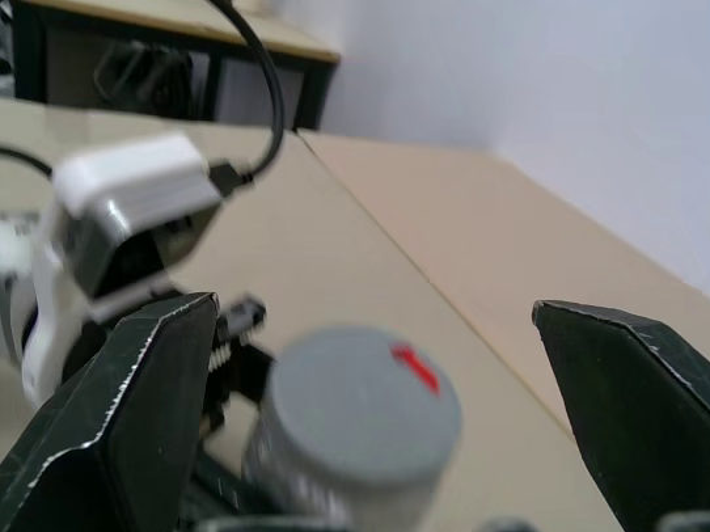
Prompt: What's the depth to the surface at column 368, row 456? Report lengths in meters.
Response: about 0.122 m

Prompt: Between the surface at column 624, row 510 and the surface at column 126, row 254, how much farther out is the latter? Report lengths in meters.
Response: about 0.072 m

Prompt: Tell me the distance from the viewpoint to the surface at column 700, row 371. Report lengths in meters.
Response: about 0.068 m

